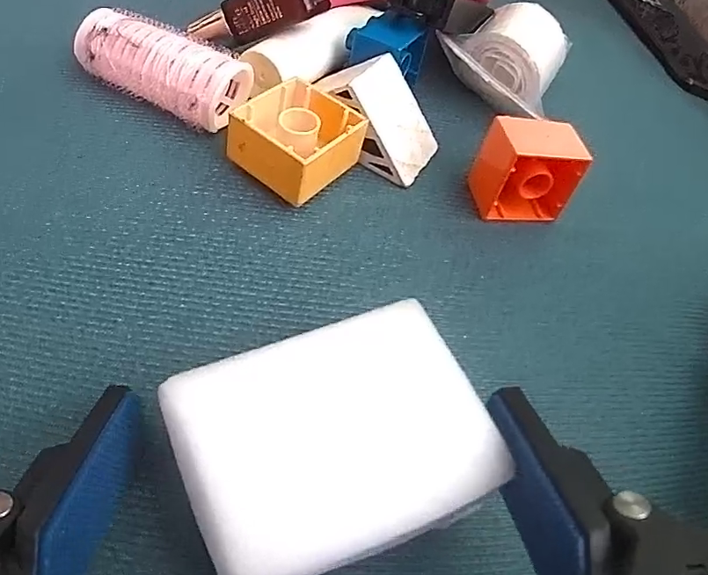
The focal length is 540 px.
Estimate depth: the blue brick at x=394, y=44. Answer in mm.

180 mm

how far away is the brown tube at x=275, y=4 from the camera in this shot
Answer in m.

0.175 m

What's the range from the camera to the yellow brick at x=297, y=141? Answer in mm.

156 mm

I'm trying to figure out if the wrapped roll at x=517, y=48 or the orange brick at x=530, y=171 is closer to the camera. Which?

the orange brick

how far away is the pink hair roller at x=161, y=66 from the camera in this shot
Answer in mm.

164 mm

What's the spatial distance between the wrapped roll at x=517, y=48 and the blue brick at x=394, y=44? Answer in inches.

2.1 in

